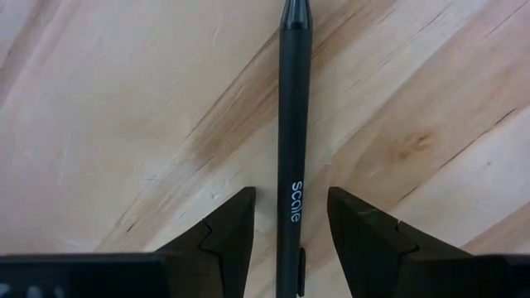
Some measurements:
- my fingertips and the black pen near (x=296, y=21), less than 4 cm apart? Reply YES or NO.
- NO
